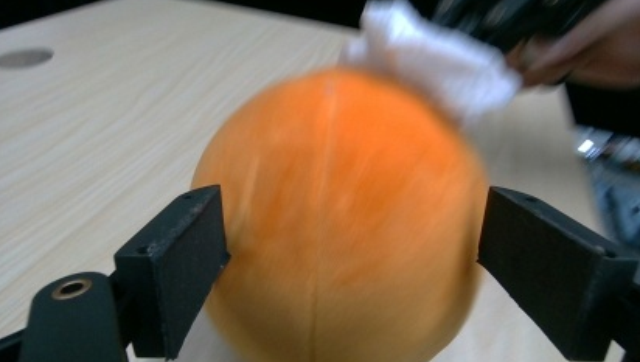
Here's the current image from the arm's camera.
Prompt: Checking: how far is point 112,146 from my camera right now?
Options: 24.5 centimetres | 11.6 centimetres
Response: 24.5 centimetres

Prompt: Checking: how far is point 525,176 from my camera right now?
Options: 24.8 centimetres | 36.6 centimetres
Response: 24.8 centimetres

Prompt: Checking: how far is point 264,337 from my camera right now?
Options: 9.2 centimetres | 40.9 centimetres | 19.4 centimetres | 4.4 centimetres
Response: 9.2 centimetres

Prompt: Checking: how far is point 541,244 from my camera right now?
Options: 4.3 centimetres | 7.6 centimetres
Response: 7.6 centimetres

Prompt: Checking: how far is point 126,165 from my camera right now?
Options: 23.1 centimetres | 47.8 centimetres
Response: 23.1 centimetres

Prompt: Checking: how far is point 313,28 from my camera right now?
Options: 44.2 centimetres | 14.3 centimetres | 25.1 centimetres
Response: 44.2 centimetres

